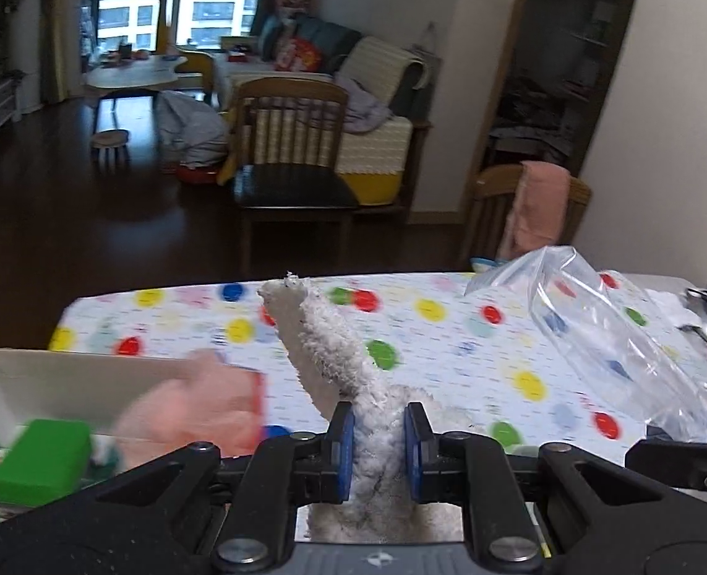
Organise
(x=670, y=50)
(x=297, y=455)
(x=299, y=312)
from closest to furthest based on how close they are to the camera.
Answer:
(x=297, y=455) → (x=299, y=312) → (x=670, y=50)

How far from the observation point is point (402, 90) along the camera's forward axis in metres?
1.985

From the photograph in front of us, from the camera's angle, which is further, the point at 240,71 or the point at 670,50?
the point at 240,71

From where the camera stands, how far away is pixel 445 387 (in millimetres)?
536

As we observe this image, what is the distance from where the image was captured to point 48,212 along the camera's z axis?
6.874 ft

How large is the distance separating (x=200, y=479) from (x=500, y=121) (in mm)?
3671

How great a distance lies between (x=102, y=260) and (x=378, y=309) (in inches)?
65.75

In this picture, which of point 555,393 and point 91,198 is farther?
point 91,198

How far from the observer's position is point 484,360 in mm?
584

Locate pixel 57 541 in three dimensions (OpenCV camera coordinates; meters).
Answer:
(-0.047, 0.038, 0.053)

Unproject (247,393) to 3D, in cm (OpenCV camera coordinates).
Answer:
(-8.3, 8.1, 34.8)

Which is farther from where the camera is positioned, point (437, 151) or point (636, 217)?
point (437, 151)

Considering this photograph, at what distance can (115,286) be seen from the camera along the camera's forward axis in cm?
172.0

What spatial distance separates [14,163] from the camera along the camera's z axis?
2.534m

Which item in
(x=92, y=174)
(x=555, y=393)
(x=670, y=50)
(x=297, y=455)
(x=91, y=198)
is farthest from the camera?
(x=92, y=174)

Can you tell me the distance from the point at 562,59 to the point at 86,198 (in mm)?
3494

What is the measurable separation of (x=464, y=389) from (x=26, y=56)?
4.702 m

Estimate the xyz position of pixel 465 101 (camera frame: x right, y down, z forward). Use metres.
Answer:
(0.537, -0.912, 2.102)

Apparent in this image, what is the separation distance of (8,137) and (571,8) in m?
4.593

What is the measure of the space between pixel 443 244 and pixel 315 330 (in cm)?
219.7

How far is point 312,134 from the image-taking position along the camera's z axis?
1.804 m

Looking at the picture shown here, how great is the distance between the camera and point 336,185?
5.589 ft

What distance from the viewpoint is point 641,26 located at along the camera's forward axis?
95.9 centimetres
